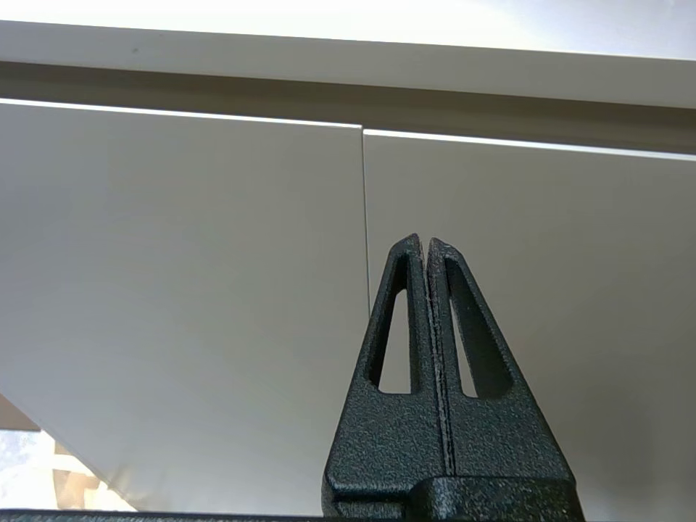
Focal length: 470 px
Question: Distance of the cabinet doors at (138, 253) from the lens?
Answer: 14.4 inches

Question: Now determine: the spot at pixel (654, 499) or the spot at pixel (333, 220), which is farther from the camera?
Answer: the spot at pixel (654, 499)

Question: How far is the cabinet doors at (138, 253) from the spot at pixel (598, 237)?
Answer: 12.6 inches

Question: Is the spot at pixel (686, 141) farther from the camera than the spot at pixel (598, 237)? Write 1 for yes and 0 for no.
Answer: 0

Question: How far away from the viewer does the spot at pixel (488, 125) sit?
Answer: 9.7 inches

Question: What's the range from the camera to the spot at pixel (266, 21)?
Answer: 9.5 inches

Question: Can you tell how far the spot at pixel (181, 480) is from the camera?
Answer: 28.5 inches

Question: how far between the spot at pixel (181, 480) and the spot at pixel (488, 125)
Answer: 27.7 inches

